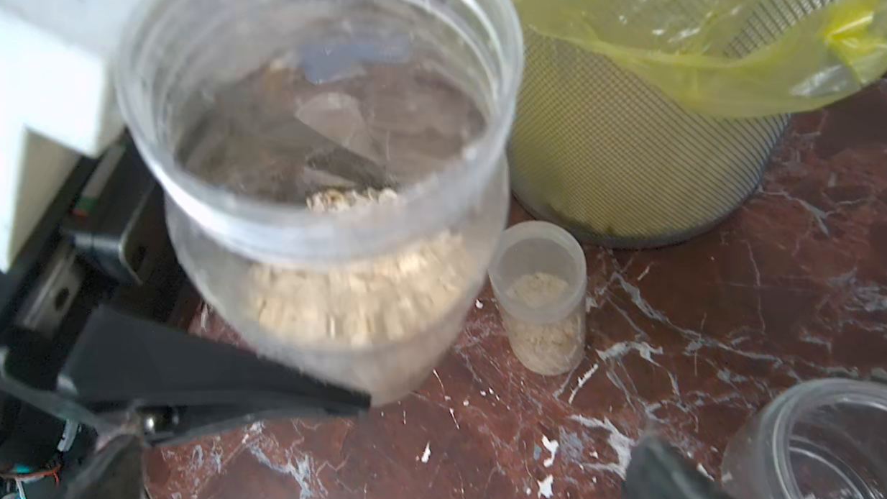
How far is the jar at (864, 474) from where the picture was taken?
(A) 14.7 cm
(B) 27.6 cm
B
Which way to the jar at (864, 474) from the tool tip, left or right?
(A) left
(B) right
B
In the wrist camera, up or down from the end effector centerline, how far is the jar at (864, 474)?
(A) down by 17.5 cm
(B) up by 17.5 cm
A
